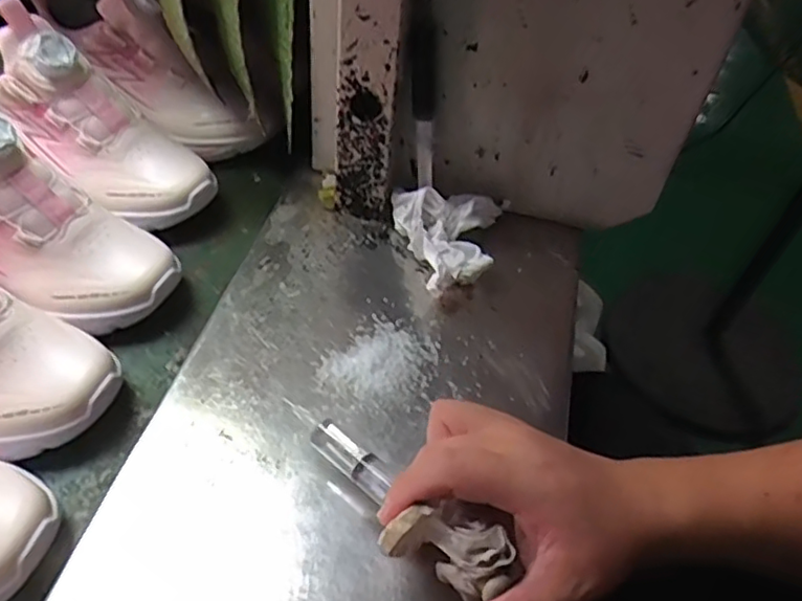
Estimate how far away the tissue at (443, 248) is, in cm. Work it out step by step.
Opposite edges: (392, 212), (502, 212)
Actual size ≈ 7.9 cm
Size in the image = 502 − 392 = 110 px
Focal length ≈ 650 px
Distance = focal length × actual size ÷ size in the image = 650 × 7.9 ÷ 110 = 46.7 cm
